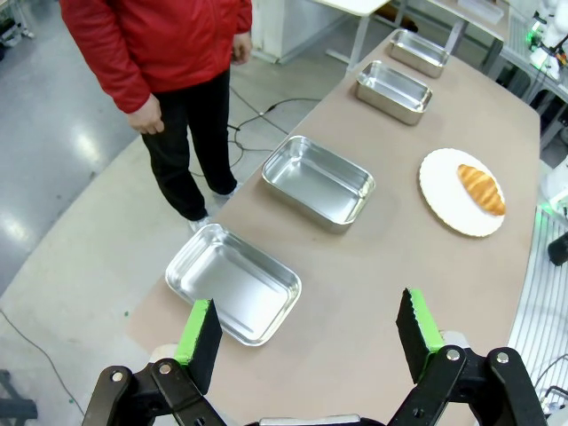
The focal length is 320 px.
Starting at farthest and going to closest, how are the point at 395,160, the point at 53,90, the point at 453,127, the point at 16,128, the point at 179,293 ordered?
the point at 53,90
the point at 16,128
the point at 453,127
the point at 395,160
the point at 179,293

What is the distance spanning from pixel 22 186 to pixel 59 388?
1.250m

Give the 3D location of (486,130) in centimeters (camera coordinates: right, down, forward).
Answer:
(55.5, -23.8, 74.2)

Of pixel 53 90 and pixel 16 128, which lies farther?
pixel 53 90

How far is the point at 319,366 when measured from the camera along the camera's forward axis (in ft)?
1.502

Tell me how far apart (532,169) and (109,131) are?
2122 millimetres

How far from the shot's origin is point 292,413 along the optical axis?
1.380 ft

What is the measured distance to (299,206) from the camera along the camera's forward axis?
54.9cm

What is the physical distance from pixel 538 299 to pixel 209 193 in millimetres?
1469

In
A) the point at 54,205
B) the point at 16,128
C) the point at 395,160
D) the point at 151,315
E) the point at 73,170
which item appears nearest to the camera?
the point at 151,315

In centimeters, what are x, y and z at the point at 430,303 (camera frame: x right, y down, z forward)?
(25.8, 15.0, 51.5)

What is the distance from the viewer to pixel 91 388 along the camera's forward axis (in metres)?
1.122

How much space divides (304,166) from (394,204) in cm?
19.1

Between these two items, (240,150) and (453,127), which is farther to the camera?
(240,150)

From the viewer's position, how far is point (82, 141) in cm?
172.9

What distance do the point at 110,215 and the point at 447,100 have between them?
1.591 metres

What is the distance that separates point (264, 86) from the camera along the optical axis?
6.649 feet

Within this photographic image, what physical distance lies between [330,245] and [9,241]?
74.34 inches

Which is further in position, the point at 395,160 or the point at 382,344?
the point at 395,160

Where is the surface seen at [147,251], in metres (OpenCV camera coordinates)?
(-0.658, 0.163, 1.454)

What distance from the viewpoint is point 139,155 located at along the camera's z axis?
1.705 m

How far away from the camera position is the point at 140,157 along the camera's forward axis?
1.698 meters

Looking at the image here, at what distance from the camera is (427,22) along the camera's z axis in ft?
9.043
